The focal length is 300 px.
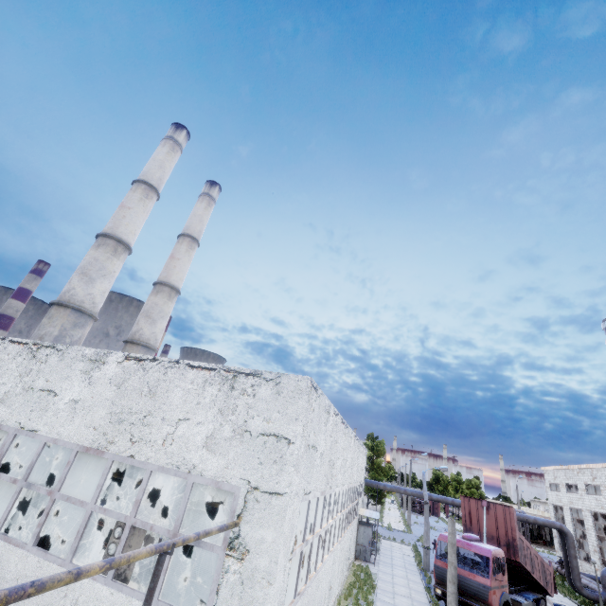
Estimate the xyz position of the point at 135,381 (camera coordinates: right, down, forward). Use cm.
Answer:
(-513, 240, 930)

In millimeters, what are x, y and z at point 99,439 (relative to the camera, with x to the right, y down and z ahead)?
(-5781, 3895, 8625)

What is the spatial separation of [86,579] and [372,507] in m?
49.1

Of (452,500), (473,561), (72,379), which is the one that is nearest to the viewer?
(72,379)

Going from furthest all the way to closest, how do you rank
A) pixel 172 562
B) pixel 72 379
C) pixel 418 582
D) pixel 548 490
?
pixel 548 490 > pixel 418 582 > pixel 172 562 > pixel 72 379

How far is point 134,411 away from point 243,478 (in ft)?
12.9

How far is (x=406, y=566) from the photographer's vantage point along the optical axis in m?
24.2

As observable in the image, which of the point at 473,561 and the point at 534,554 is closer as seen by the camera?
the point at 473,561

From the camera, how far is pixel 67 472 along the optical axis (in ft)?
27.7

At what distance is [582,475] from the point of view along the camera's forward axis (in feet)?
114

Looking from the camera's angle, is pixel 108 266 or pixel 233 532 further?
pixel 108 266

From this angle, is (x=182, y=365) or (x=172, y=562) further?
(x=172, y=562)

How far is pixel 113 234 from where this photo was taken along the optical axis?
23.8 metres

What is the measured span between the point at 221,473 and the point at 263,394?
2.10m

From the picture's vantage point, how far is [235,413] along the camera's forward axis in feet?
26.5

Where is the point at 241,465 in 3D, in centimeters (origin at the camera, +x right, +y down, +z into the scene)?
(-149, 396, 739)

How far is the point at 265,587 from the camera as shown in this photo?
20.2 ft

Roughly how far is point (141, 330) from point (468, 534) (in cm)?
2795

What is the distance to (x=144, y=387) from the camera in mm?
9109

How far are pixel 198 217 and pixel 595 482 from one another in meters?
51.9

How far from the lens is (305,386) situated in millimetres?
7961

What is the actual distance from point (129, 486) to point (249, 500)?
10.0 meters

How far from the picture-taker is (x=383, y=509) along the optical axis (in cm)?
5825
